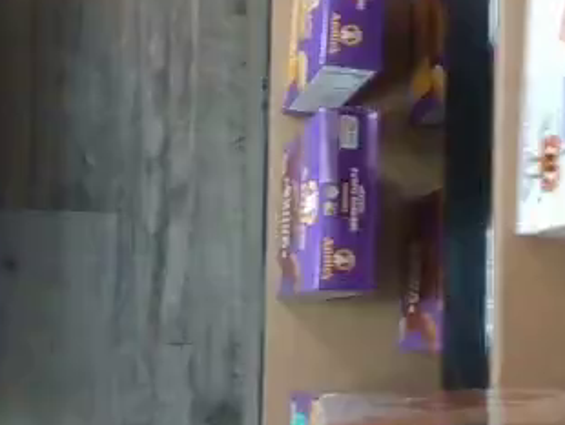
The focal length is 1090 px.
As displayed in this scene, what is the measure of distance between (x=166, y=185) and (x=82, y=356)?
0.183m

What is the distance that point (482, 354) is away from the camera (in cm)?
37.9

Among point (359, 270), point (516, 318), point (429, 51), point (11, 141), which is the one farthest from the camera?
point (11, 141)

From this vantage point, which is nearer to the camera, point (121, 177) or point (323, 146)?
point (323, 146)

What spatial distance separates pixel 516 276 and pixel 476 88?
77mm

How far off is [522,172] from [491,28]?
0.190 ft

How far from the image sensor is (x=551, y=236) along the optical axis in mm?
357

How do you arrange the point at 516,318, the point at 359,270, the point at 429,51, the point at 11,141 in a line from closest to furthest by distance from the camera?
the point at 516,318
the point at 359,270
the point at 429,51
the point at 11,141

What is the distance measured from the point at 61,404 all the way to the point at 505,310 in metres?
0.757

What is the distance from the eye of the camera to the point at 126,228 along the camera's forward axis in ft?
3.529

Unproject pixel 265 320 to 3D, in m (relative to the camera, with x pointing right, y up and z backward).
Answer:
(-0.016, -0.100, -1.025)

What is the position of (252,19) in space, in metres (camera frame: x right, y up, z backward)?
(-0.030, 0.193, -1.115)

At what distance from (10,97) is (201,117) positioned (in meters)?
0.181

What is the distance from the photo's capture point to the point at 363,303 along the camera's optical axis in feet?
3.374

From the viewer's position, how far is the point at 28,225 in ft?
3.486

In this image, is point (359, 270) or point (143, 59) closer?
point (359, 270)

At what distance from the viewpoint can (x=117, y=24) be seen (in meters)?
1.096

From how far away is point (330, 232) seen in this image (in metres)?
0.824

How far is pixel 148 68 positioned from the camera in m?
1.096

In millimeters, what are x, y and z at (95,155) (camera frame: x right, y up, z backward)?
(-180, 54, -1079)

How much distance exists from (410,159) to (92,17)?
340 mm

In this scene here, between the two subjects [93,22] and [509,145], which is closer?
[509,145]

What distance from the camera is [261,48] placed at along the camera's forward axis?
111.4cm
